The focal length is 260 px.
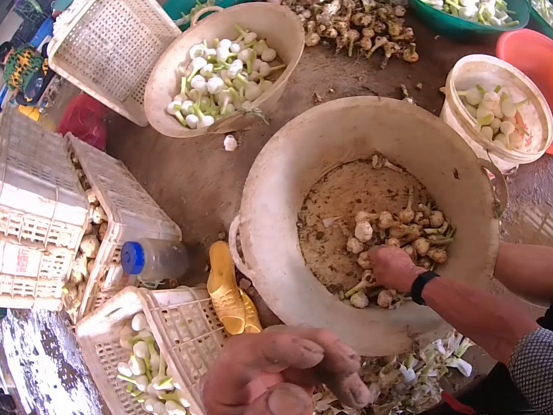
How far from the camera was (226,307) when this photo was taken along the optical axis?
0.596m

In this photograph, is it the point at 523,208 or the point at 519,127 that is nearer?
the point at 519,127

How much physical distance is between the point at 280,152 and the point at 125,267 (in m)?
0.445

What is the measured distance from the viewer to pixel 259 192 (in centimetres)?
56.6

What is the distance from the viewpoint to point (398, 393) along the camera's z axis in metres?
0.415

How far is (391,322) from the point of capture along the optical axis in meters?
0.492

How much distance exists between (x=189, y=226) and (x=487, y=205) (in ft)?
2.568

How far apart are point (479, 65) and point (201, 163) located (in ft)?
2.684

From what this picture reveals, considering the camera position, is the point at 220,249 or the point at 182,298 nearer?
the point at 182,298

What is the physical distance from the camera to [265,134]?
0.765 m

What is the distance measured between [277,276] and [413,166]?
427mm

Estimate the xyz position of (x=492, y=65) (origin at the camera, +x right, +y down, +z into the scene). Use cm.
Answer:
(48.3, -33.8, 38.6)

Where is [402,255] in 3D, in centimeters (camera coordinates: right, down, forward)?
(24.0, 9.5, 46.0)

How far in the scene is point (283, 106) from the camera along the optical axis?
0.765 meters

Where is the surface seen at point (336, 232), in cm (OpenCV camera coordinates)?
(14.9, 6.1, 63.8)

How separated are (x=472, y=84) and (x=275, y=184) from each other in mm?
557

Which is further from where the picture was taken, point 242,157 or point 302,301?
point 242,157

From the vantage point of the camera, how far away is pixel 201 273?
0.725 m

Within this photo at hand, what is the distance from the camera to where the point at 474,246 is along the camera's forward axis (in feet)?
1.454

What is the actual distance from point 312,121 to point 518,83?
524mm

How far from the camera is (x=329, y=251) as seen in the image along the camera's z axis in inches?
24.99
